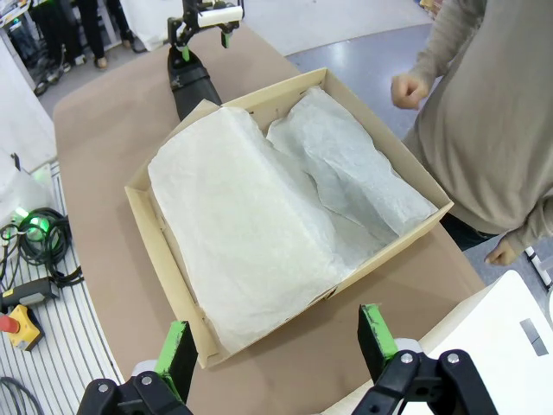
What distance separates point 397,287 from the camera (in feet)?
1.434

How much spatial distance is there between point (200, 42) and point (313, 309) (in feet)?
2.449

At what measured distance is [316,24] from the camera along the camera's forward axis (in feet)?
6.104

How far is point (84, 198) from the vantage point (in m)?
0.592

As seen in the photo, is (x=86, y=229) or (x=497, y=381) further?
(x=86, y=229)

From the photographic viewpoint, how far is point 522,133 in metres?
0.337

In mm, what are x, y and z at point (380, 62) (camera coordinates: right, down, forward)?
(699, -993, 1779)

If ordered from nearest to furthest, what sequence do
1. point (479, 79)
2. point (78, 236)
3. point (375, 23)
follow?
point (479, 79), point (78, 236), point (375, 23)

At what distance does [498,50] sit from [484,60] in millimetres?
35

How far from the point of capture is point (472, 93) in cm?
40.3

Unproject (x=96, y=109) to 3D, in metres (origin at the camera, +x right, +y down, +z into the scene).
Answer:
(-0.469, -0.289, 0.720)

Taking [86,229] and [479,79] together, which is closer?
[479,79]

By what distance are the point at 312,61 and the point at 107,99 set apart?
147.7cm

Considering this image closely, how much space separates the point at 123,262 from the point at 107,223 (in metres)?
0.098

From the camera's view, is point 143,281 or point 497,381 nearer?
point 497,381

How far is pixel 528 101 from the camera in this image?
1.005 ft

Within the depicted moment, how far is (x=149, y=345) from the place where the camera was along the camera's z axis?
44.5 centimetres

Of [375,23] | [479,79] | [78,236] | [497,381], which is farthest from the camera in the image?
[375,23]

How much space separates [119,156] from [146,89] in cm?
20.9

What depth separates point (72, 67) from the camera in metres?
2.063

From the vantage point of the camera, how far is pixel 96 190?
59.6cm

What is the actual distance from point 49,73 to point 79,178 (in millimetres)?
2250

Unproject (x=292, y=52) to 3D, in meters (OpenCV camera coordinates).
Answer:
(0.133, -1.061, 1.840)
